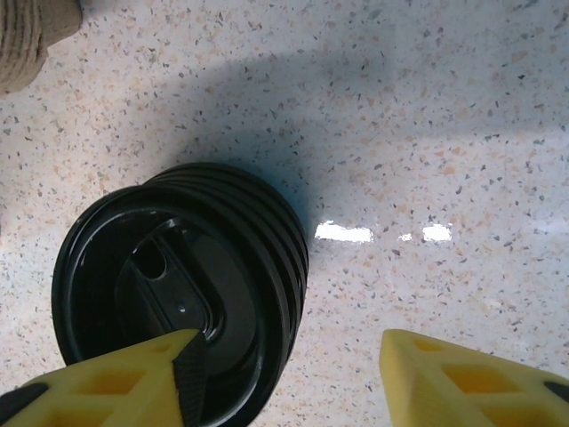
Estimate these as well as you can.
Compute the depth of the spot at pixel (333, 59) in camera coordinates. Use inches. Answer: 5.4 in.
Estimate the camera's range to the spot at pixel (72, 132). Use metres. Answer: 0.172 m.
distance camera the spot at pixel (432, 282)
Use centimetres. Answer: 17.1 cm.
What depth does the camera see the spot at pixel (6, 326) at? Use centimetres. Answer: 24.3 cm.
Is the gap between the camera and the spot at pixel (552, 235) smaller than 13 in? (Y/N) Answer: Y.
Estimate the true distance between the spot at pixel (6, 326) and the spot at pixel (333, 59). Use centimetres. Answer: 27.9 cm.
